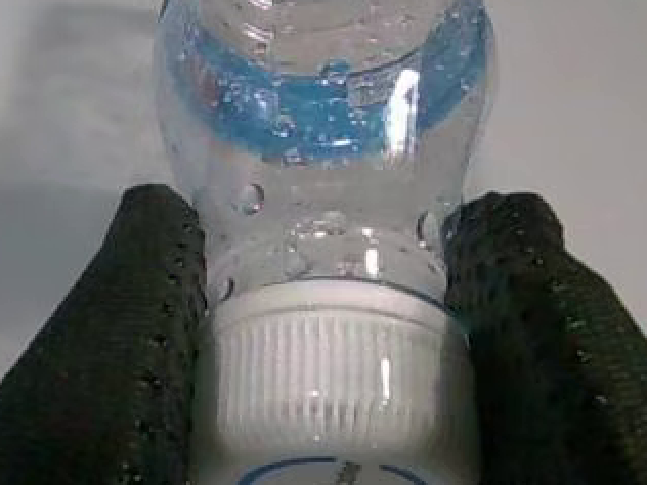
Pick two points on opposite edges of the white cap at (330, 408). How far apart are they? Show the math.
Physical size: about 2.7 cm
Edges: (197, 408), (473, 408)
Apparent size = 473 - 197 = 276 px
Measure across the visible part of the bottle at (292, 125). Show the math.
Physical size: about 4.4 cm
Edges: (162, 125), (478, 125)
Apparent size = 478 - 162 = 316 px
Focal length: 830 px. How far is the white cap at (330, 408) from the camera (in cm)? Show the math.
Depth = focal length * physical size / apparent size = 830 * 2.7 / 276 = 8.1 cm
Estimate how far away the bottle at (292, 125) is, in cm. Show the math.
Depth = focal length * physical size / apparent size = 830 * 4.4 / 316 = 11.6 cm
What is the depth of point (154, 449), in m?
0.066
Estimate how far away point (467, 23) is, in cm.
11.4
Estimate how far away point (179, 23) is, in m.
0.118
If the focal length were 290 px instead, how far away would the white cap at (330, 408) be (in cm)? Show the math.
Depth = focal length * physical size / apparent size = 290 * 2.7 / 276 = 2.8 cm
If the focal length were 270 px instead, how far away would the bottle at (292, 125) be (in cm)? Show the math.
Depth = focal length * physical size / apparent size = 270 * 4.4 / 316 = 3.8 cm
